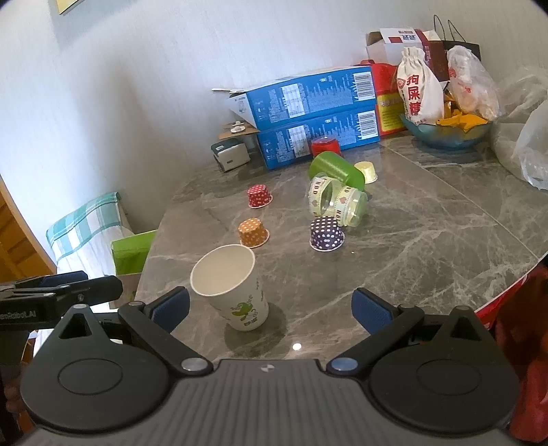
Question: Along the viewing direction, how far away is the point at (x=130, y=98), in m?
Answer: 0.689 m

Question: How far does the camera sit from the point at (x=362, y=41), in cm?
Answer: 67.4 cm

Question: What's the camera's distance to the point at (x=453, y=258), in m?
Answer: 0.256 m

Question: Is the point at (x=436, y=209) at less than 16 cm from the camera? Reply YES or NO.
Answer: NO

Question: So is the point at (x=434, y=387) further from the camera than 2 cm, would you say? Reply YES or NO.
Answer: YES

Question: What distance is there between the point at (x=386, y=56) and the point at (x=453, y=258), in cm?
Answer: 68.2 cm

